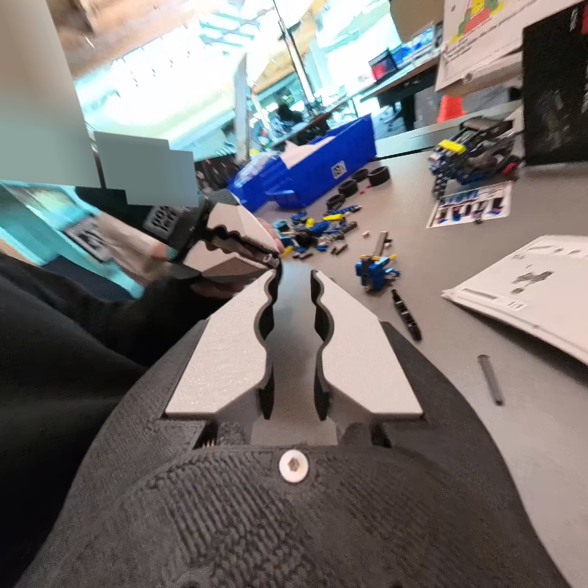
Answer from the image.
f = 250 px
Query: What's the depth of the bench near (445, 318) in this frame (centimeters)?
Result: 20.5 centimeters
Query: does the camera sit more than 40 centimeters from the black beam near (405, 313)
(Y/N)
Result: N
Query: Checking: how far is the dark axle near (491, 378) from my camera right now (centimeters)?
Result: 15.4 centimeters
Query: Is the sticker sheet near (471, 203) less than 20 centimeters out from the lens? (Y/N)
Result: N
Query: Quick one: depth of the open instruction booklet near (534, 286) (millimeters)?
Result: 177 millimeters
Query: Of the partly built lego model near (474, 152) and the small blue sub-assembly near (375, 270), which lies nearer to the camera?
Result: the small blue sub-assembly
